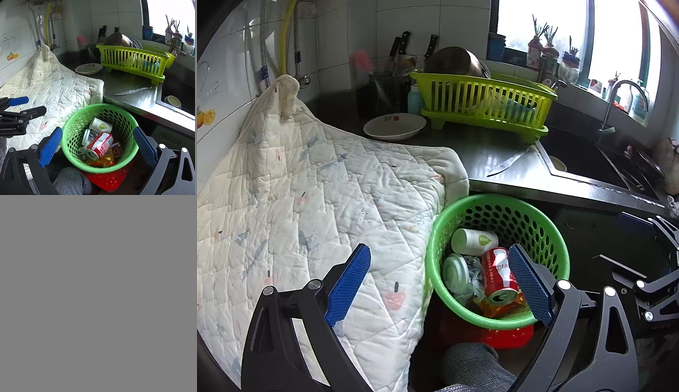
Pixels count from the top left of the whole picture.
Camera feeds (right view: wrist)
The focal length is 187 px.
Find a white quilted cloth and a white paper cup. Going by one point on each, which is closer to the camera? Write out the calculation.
White quilted cloth: pixel (317, 196), depth ≈ 30.7 cm
White paper cup: pixel (474, 241), depth ≈ 36.5 cm
Depths: 30.7 < 36.5
Closer to the camera: white quilted cloth
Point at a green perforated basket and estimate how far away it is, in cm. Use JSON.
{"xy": [553, 241], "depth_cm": 31.9}
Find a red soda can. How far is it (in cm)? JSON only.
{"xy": [498, 276], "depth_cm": 29.2}
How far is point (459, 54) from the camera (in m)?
0.41
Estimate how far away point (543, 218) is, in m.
0.34
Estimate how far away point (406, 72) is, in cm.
48.8
